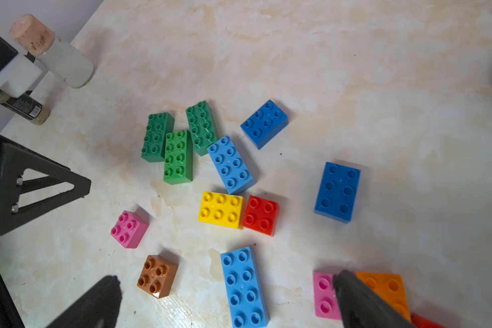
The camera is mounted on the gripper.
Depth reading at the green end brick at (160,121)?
around 32.9 cm
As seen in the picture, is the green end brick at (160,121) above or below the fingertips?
above
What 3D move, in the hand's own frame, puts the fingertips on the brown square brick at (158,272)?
left: 7.8 cm, down: 12.4 cm and forward: 10.6 cm
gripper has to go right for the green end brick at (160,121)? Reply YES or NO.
NO
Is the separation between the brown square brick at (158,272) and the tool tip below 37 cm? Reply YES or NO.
YES
